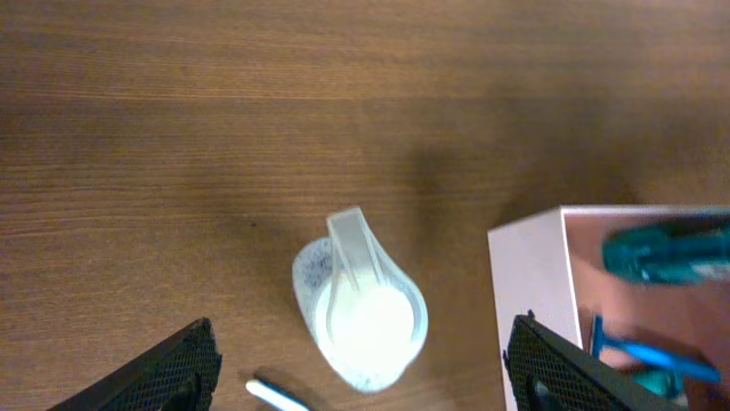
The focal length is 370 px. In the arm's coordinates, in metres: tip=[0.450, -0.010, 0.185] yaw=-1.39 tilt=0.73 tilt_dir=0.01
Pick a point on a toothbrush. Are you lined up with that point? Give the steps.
Toothbrush: at (267, 392)
Spot straight below the gripper: (349, 330)
Gap right in the image: about -0.039 m
Gap up in the image: about -0.050 m
Image right, in the arm's axes = (cos(yaw), sin(yaw)) = (cos(-1.39), sin(-1.39)) = (0.180, -0.984)
Image up, in the arm's axes = (-sin(yaw), cos(yaw)) = (0.984, 0.180)
Move = gap right * image right + gap up * image up = -0.039 * (0.180, -0.984) + (-0.050) * (0.984, 0.180) = (-0.056, 0.029) m
Target = tip + move = (0.450, -0.010) + (-0.056, 0.029) = (0.394, 0.019) m
Length of the move = sqrt((-0.056)^2 + 0.029^2) = 0.063 m
Lined up (within 0.02 m)? 0.063 >= 0.02, so no
